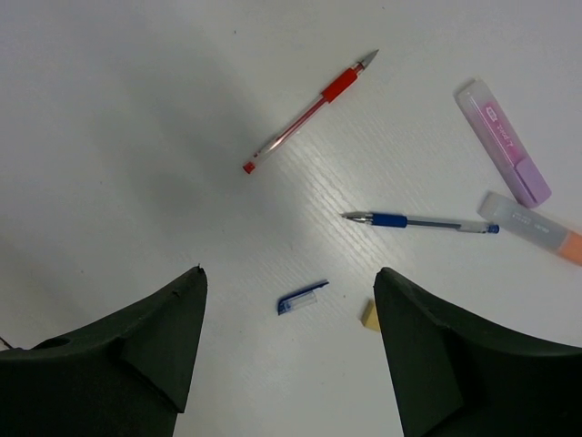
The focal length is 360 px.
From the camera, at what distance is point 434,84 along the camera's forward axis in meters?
0.286

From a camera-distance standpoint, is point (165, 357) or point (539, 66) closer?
point (165, 357)

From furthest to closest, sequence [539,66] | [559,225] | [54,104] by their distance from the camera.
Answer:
[559,225] > [539,66] > [54,104]

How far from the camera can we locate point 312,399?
0.329 m

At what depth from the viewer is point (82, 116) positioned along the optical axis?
0.270 m

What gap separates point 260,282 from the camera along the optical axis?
1.001 ft

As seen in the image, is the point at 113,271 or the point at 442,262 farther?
the point at 442,262

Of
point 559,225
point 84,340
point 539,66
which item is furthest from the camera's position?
point 559,225

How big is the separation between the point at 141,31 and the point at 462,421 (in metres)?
0.303

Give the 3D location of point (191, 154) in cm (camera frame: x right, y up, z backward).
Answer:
(-8.4, 5.4, -28.1)

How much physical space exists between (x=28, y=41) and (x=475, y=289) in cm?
40.9

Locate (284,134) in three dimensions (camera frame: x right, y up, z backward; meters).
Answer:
(-0.011, 0.070, -0.282)

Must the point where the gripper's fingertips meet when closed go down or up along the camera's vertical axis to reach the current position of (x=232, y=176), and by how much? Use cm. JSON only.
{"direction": "up", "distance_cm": 5.9}

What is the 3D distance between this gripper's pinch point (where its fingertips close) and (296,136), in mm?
163

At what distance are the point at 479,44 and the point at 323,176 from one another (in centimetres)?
16.3

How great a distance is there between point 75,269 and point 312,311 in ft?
0.658

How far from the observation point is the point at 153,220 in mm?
288

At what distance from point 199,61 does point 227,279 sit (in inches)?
6.82

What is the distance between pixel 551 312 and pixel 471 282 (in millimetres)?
89

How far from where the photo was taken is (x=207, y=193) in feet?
0.945

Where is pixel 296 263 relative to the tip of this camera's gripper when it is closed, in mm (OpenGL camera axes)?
(2, -13, -155)

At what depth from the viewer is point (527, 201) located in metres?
0.300

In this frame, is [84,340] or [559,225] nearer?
[84,340]

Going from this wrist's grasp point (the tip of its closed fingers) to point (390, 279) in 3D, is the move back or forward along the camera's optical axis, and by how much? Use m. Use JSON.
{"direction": "back", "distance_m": 0.022}

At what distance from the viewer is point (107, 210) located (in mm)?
284

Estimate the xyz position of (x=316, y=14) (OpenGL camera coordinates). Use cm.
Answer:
(1.5, 15.9, -27.0)

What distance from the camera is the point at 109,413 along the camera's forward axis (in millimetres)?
70
